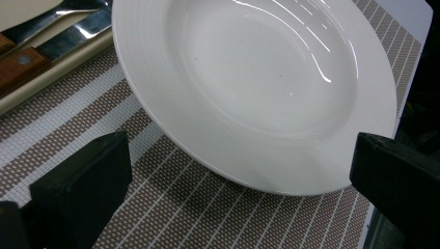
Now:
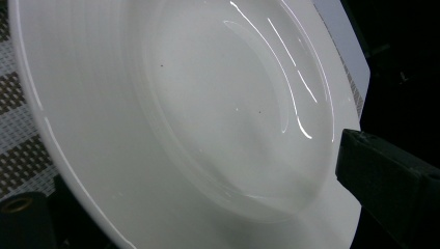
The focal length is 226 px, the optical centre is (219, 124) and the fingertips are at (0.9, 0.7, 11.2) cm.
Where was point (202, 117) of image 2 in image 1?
[232, 86]
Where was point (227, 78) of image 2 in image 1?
[248, 55]
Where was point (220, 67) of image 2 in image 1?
[241, 49]
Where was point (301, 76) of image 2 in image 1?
[316, 36]
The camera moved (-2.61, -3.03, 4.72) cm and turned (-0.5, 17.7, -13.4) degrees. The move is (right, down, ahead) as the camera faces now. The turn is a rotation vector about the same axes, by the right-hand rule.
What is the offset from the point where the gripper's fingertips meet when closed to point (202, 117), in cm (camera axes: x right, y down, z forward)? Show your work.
Match in image 1: (232, 86)
Lens distortion: small
Corrected for the turn = (232, 86) rotated by (0.5, -17.7, 13.4) degrees = (171, 79)
Parallax in y = 79 - 117 = -38 px
Pixels from centre = 79 - 124 = -45 px
Depth = (focal length * move down - pixels from centre * move ahead) / parallax = (226 * (-3.03) - (-45) * 4.72) / (-38) = (-684.78 - (-212.4)) / (-38) = -472.38 / (-38) = 12.4 cm
Right of the camera = (x - centre x) * depth / focal length = (202 - 219) * 12.4 / 226 = -0.9 cm
Down from the camera = (y - centre y) * depth / focal length = (117 - 124) * 12.4 / 226 = -0.4 cm
Offset = (right, down, depth) - fingertips = (-0.9, -0.4, 12.4) - (0.9, 0.7, 11.2) = (-1.8, -1.1, 1.2) cm
Would the fingertips close on that exact spot? maybe
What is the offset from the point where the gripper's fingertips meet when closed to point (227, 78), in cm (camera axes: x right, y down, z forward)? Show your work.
Match in image 1: (248, 55)
Lens distortion: small
Corrected for the turn = (248, 55) rotated by (0.5, -17.7, 13.4) degrees = (194, 53)
Parallax in x = 194 - 227 = -33 px
Pixels from centre = 194 - 219 = -25 px
Depth = (focal length * move right - pixels from centre * move ahead) / parallax = (226 * (-2.61) - (-25) * 4.72) / (-33) = (-589.86 - (-118)) / (-33) = -471.86 / (-33) = 14.3 cm
Right of the camera = (x - centre x) * depth / focal length = (227 - 219) * 14.3 / 226 = 0.5 cm
Down from the camera = (y - centre y) * depth / focal length = (78 - 124) * 14.3 / 226 = -2.9 cm
Offset = (right, down, depth) - fingertips = (0.5, -2.9, 14.3) - (0.9, 0.7, 11.2) = (-0.4, -3.6, 3.1) cm
Would the fingertips close on that exact spot? no
